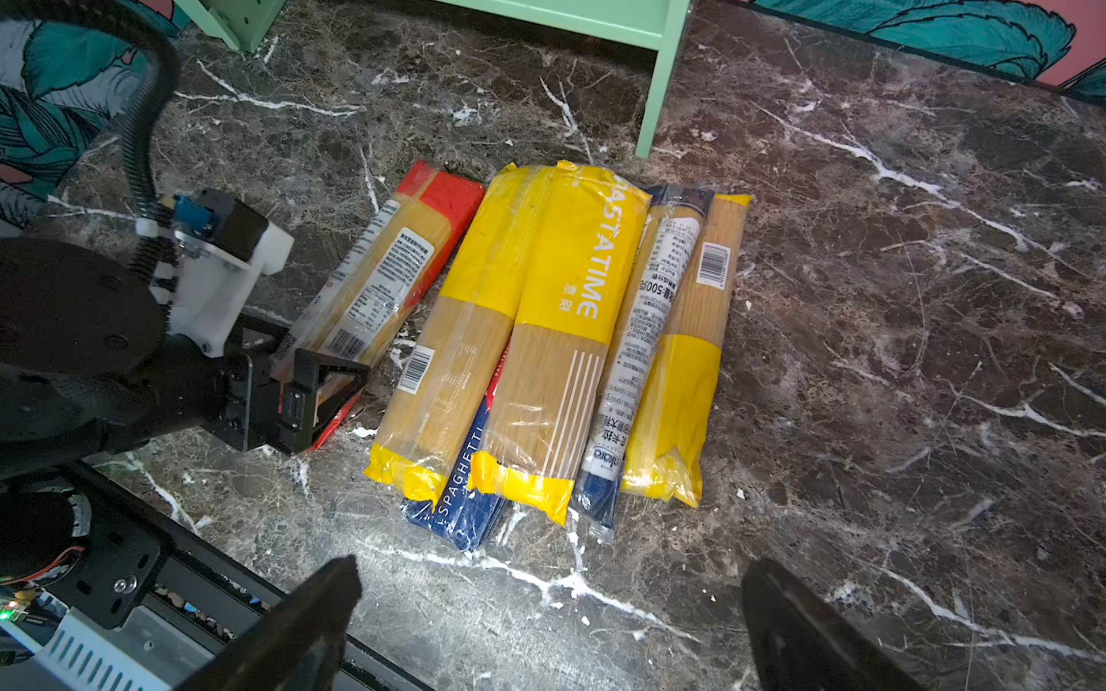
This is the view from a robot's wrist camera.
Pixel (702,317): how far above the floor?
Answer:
It's 34 millimetres up.
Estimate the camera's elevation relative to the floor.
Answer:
The camera is at 346 millimetres.
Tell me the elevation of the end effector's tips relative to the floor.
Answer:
The tips are 243 millimetres up.
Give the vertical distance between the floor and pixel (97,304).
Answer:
It's 204 millimetres up.
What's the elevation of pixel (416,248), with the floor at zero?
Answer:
Its height is 33 millimetres.
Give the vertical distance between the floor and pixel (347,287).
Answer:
It's 37 millimetres up.
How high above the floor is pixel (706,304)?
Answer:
Its height is 34 millimetres.
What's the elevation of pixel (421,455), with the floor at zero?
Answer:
Its height is 47 millimetres.
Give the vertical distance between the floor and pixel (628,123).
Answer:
Its height is 0 millimetres.
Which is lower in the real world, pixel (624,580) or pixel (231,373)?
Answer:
It's pixel (624,580).
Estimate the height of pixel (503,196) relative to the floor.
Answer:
It's 35 millimetres up.
